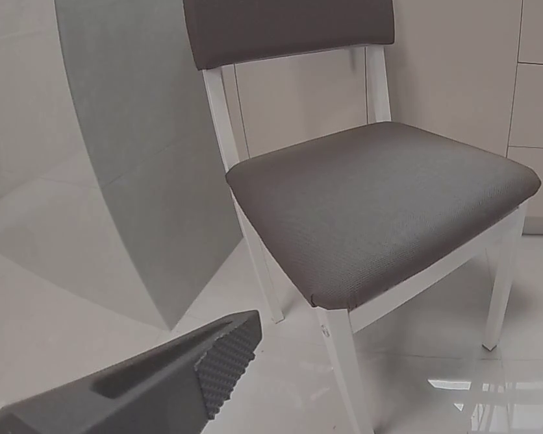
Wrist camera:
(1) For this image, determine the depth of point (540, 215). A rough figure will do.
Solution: Point (540, 215) sits about 748 millimetres away.
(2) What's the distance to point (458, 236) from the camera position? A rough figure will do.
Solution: 332 millimetres.
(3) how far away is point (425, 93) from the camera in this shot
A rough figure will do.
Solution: Somewhere near 719 millimetres.
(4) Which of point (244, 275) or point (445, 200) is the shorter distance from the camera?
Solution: The nearer one is point (445, 200).
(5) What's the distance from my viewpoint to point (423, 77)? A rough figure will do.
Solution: Estimated at 700 millimetres.
